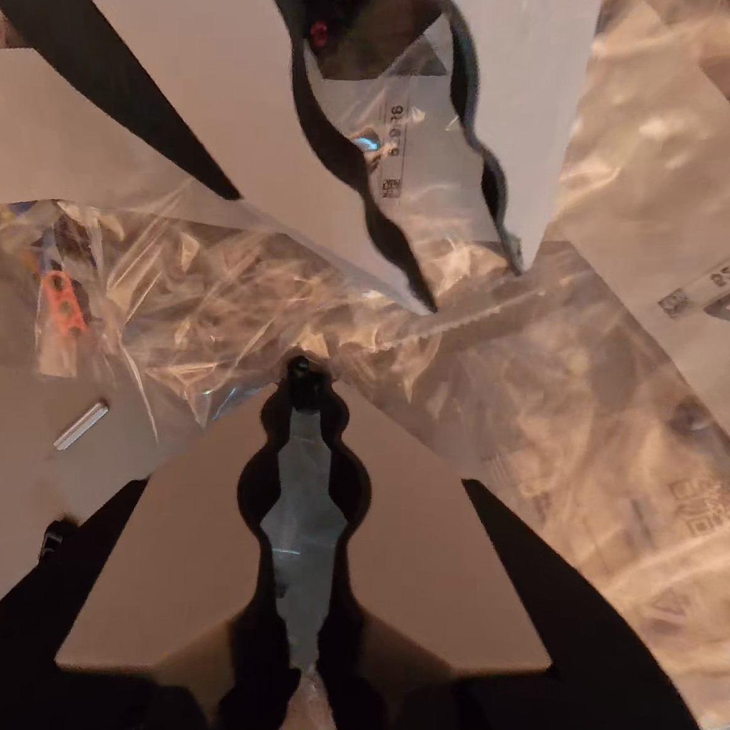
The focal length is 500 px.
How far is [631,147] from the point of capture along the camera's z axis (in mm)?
146

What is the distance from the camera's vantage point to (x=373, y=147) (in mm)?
151

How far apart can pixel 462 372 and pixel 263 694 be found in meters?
0.125

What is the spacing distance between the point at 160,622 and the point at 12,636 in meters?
0.019

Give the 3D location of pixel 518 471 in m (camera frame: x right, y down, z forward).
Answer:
(0.044, 0.033, 0.152)

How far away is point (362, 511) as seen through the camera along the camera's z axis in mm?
87

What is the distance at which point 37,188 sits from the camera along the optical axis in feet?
0.514

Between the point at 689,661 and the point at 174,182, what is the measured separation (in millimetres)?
203

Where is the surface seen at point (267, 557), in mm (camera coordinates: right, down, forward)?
(-16, 31, 74)

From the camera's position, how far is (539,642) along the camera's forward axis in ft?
0.214

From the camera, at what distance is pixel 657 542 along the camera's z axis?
147mm

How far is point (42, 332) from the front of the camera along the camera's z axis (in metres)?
0.161

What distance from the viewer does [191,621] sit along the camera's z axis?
0.061 metres

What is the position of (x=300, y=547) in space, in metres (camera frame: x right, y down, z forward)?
(-0.022, 0.061, 0.156)

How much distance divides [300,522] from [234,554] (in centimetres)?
8.6

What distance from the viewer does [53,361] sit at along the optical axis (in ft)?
0.527
